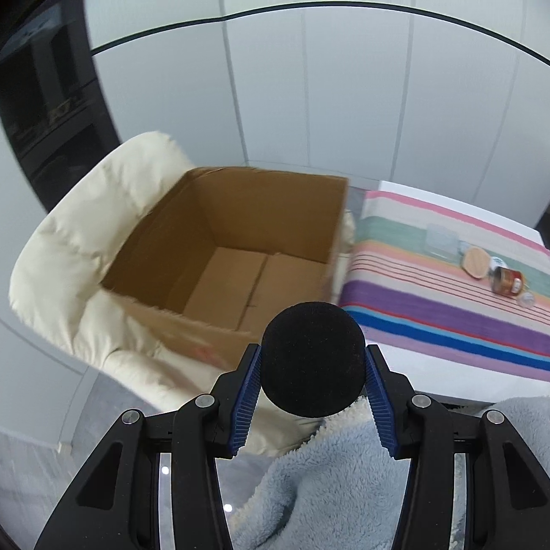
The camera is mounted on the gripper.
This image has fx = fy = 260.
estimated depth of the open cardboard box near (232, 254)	0.569 m
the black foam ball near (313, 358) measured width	0.046 m
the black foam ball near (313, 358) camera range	0.110 m
